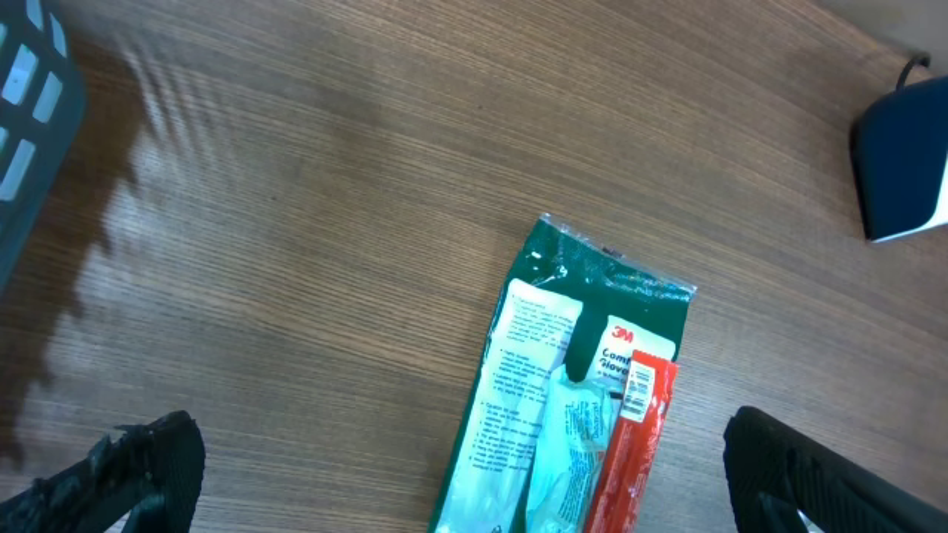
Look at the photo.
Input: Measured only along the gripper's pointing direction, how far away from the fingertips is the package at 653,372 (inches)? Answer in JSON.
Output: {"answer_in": 7.4}
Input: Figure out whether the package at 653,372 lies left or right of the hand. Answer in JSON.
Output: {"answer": "right"}
